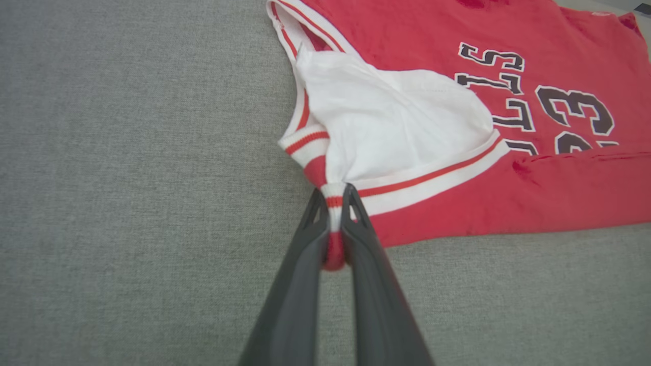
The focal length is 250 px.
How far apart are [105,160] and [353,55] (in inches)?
6.82

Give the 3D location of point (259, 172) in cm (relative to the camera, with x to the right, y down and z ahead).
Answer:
(-4.0, -0.1, 15.3)

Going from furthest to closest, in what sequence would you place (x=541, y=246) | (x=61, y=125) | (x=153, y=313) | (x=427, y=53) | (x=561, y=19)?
(x=561, y=19) > (x=427, y=53) > (x=541, y=246) > (x=61, y=125) > (x=153, y=313)

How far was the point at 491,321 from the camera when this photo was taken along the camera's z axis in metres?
0.151

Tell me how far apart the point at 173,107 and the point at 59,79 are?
0.271ft

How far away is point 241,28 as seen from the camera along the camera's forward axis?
188 mm

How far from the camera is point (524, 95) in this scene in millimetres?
201

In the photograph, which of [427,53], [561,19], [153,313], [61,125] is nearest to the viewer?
[153,313]

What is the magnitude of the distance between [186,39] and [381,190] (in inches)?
6.97

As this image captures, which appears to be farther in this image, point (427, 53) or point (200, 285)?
point (427, 53)

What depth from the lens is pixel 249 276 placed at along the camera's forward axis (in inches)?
5.39

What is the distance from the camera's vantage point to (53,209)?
13.2 cm

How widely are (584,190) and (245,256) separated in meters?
0.245

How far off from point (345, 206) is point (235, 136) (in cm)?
10.1

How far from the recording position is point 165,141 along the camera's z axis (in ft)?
0.496

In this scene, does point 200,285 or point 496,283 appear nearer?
point 200,285

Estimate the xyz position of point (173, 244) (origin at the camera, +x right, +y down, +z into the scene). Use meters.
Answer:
(-0.084, 0.039, 0.135)

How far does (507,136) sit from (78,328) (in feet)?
0.958

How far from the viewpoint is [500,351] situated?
5.81 inches

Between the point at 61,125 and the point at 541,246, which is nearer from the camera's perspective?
the point at 61,125

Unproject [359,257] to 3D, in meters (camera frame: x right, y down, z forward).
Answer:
(0.010, 0.024, 0.069)

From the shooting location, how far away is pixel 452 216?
0.502 feet

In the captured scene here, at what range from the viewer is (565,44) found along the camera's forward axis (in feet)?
0.786
